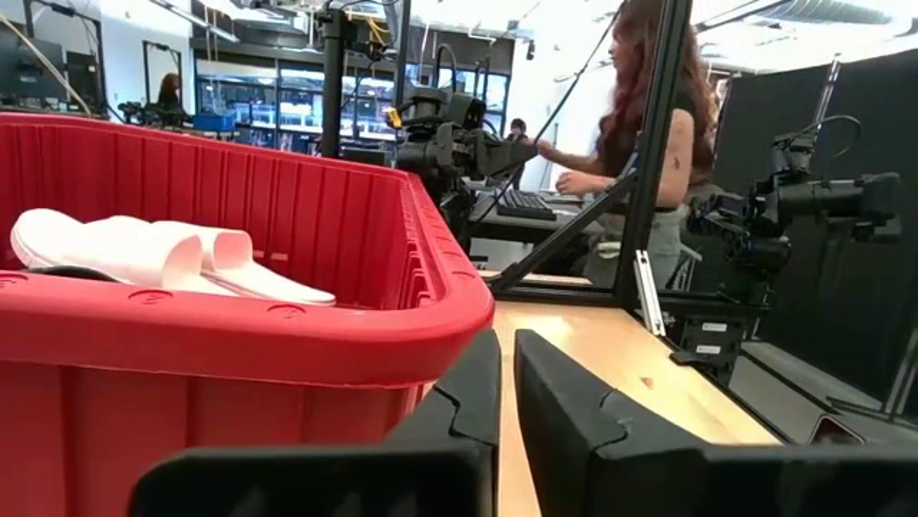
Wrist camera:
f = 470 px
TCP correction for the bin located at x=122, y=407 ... left 0.107 m / down 0.028 m
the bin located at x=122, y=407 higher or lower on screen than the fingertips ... lower
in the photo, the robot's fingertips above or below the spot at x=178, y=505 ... above
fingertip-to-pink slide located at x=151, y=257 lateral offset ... left 0.257 m
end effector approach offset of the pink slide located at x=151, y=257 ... 0.246 m
